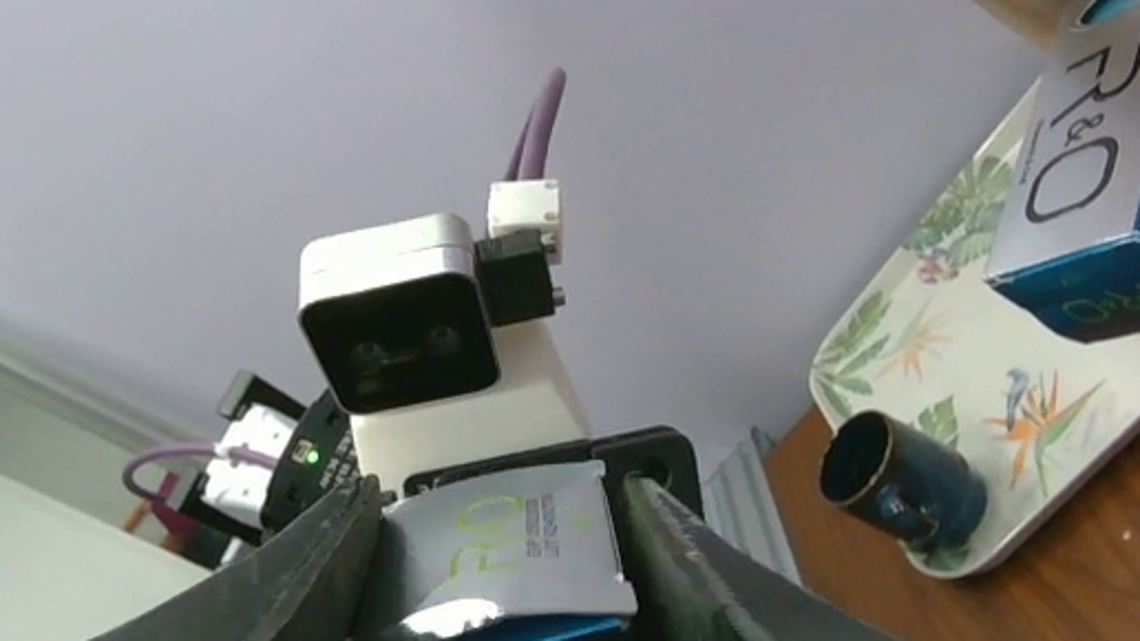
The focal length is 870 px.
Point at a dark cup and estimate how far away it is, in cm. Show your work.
Pixel: (884, 471)
Edges: (880, 528), (929, 439)
Size in pixels = sqrt((929 - 880)**2 + (528 - 439)**2) = 102 px
Physical size ~ 6.0 cm
Distance from the camera = focal length * physical size / size in pixels = 870 * 6.0 / 102 = 51.2 cm
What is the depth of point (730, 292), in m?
0.752
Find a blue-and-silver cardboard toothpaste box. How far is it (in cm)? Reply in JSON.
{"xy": [1096, 250], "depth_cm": 21.8}
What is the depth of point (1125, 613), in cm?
41.0
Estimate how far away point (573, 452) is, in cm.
20.3
